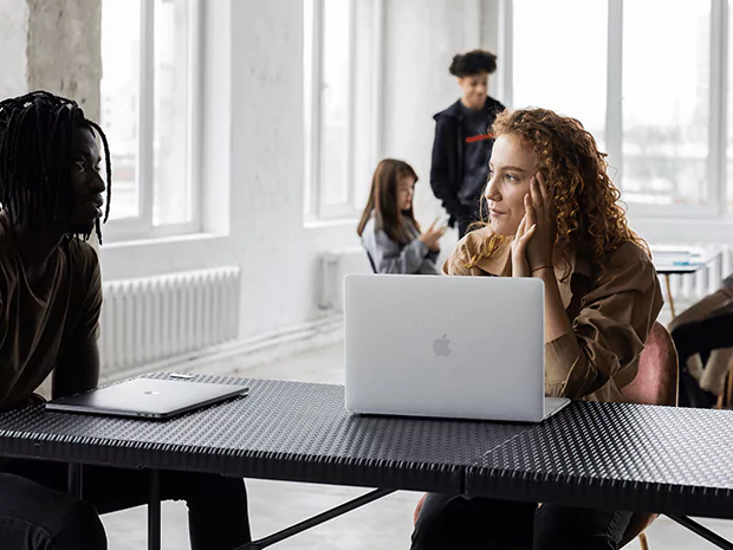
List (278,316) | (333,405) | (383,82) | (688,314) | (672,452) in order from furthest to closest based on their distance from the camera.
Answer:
(383,82) > (278,316) > (688,314) > (333,405) > (672,452)

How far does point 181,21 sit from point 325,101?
1.78 meters

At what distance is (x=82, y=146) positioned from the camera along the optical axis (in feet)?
7.34

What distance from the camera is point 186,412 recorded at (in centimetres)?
202

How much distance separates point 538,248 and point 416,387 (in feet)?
1.99

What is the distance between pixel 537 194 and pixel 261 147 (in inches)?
168

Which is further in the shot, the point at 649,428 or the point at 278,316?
the point at 278,316

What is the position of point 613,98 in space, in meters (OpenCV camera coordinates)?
(1.80, -1.29, 8.91)

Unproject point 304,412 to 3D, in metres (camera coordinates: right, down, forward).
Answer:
(-0.10, 0.23, 2.06)

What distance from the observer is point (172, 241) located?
583 centimetres

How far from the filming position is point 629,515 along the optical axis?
82.9 inches

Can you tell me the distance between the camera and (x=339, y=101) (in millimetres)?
8071

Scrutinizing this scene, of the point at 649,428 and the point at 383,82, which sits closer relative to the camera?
the point at 649,428

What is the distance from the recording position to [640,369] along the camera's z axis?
248cm

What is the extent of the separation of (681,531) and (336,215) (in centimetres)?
466

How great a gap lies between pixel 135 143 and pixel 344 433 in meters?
4.18

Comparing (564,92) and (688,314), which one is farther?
(564,92)

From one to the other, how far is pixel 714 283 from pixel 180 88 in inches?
167

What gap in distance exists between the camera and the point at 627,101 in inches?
351

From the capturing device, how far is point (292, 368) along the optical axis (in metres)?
6.64

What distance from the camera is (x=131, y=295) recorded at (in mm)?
5362

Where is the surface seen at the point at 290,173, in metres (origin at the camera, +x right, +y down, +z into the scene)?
(-0.44, -0.58, 6.98)

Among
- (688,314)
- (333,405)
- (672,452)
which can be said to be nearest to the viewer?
(672,452)
